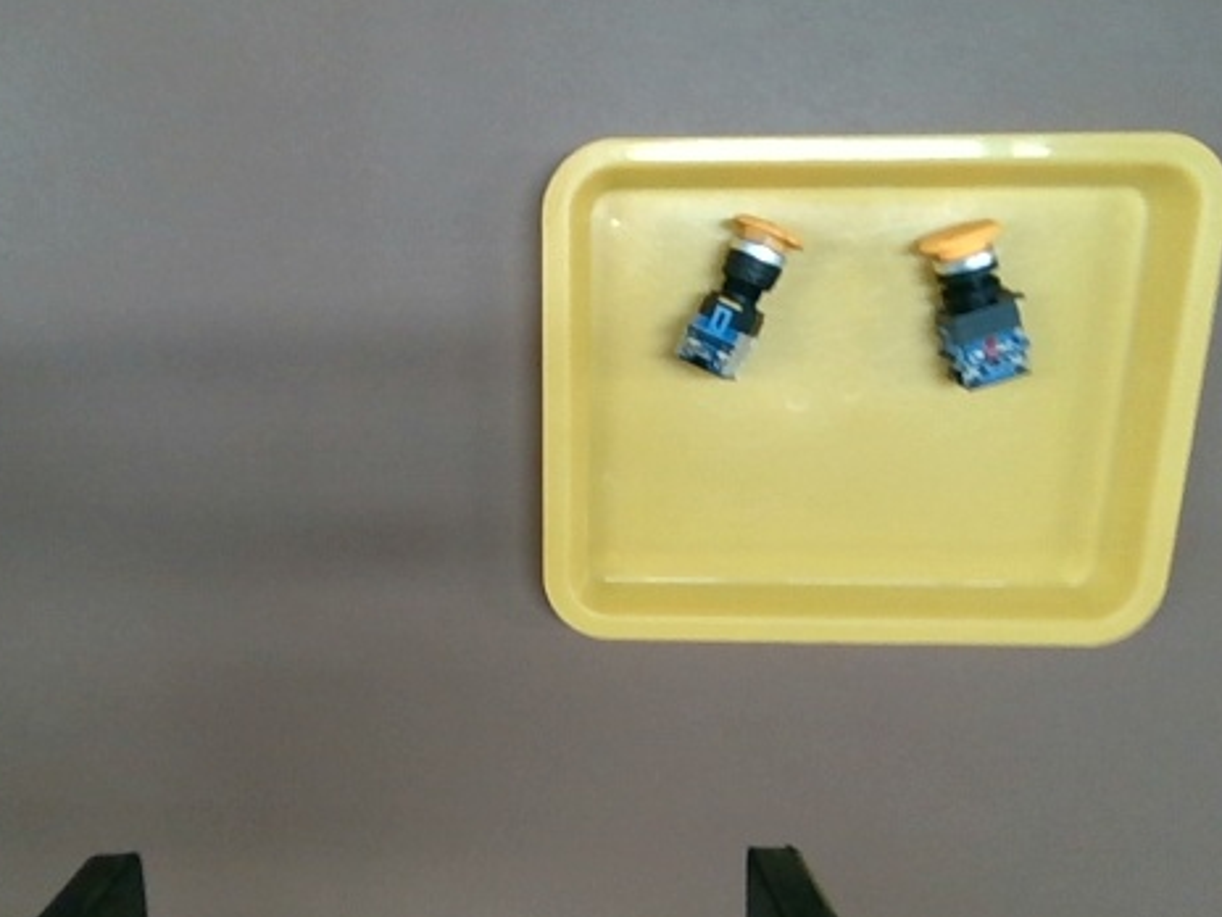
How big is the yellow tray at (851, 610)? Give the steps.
Physical span ~ 33.6 cm
Edge pixels: (541, 388), (1202, 388)
Apparent span = 1202 - 541 = 661 px
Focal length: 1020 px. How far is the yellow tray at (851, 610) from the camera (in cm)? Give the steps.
Distance from the camera = focal length * physical span / apparent span = 1020 * 33.6 / 661 = 51.8 cm
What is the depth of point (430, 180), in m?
0.53
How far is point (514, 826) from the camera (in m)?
0.63
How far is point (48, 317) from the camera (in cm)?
56.2
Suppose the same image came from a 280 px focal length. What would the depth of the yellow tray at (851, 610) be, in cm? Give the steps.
Distance from the camera = focal length * physical span / apparent span = 280 * 33.6 / 661 = 14.2 cm
